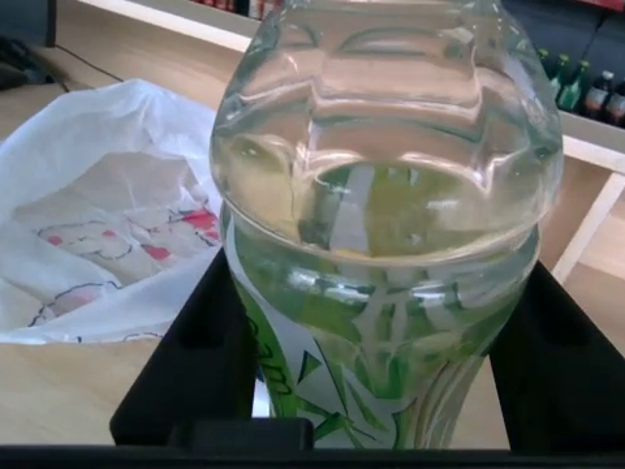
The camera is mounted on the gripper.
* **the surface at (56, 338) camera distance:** 11.8 inches.
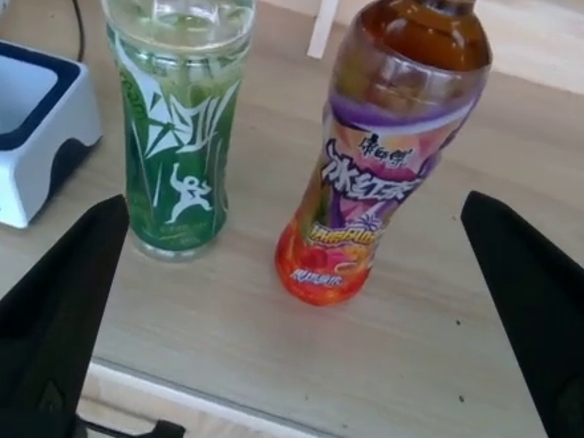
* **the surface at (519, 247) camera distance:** 4.1 inches.
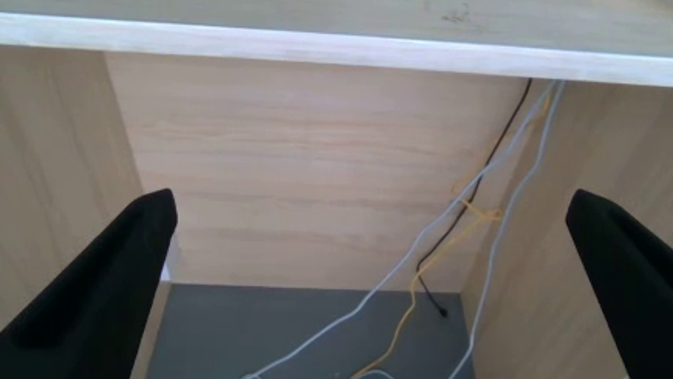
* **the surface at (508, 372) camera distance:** 38.8 inches.
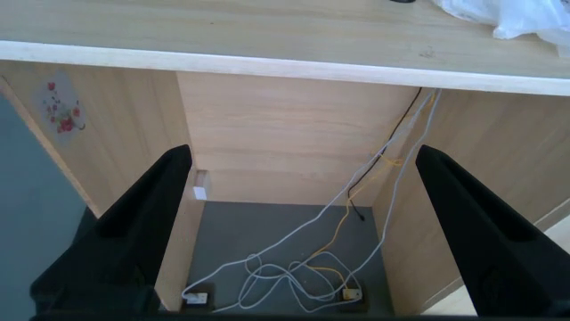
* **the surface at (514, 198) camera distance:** 23.4 inches.
